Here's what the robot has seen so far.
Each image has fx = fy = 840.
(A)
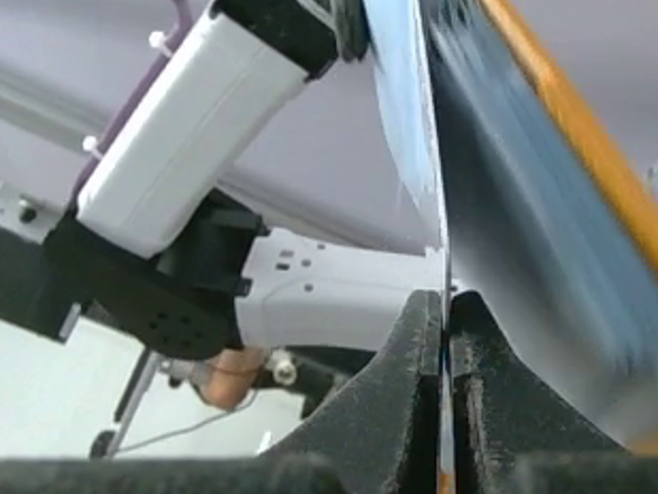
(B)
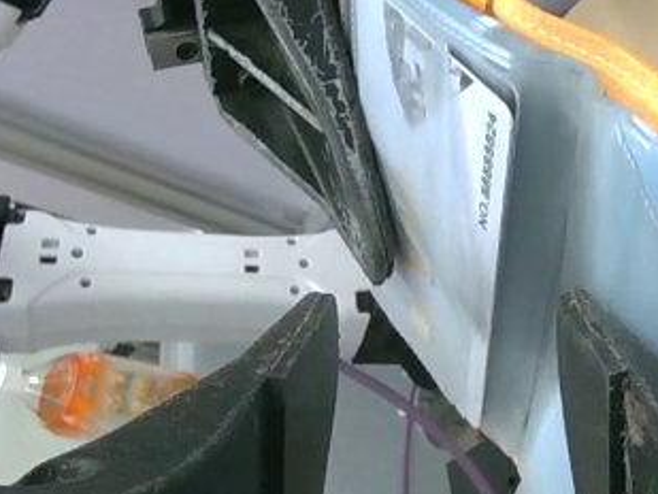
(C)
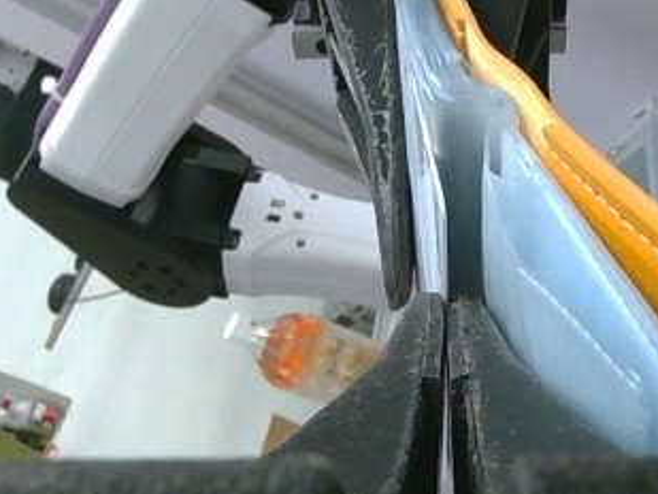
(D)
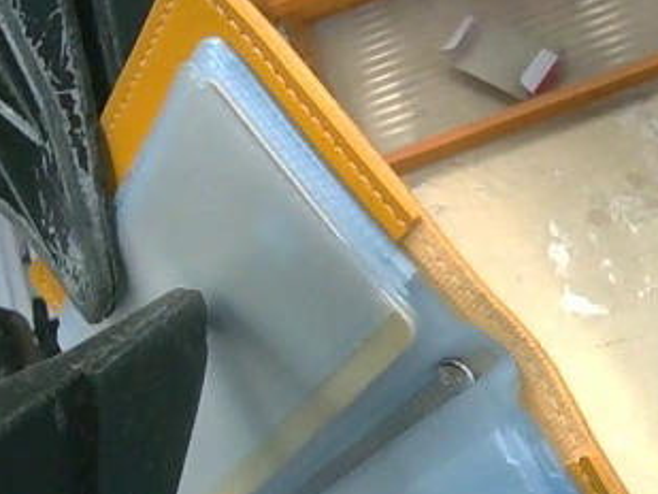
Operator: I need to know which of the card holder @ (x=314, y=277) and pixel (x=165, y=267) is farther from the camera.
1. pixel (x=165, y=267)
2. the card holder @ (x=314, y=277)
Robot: 1
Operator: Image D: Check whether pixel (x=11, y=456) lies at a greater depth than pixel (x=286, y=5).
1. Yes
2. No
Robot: 2
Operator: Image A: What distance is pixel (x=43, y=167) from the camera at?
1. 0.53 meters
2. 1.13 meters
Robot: 2
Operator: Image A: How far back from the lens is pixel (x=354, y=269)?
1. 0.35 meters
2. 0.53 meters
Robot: 2
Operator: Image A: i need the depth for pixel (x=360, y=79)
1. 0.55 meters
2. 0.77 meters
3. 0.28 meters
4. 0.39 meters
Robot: 2
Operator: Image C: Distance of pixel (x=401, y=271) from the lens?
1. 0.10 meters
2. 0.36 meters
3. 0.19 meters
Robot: 3
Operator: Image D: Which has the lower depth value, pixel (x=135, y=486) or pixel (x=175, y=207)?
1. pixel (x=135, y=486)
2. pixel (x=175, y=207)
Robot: 1
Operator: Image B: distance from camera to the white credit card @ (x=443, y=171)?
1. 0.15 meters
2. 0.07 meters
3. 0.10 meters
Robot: 1
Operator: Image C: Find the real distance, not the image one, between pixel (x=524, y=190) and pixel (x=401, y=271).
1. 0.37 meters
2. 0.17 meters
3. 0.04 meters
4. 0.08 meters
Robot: 4
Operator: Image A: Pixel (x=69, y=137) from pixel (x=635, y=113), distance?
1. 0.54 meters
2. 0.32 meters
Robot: 1
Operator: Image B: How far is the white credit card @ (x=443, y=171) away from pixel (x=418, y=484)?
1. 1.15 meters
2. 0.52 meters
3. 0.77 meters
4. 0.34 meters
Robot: 2
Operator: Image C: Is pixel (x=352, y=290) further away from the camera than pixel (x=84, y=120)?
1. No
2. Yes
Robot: 2
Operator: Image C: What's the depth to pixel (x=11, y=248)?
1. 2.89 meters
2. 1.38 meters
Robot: 1
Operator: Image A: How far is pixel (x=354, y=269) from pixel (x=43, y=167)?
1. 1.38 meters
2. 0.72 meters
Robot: 2
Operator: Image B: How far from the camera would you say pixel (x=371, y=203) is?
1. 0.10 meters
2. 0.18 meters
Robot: 2
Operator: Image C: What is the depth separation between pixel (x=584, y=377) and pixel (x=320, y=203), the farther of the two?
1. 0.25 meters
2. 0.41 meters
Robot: 2
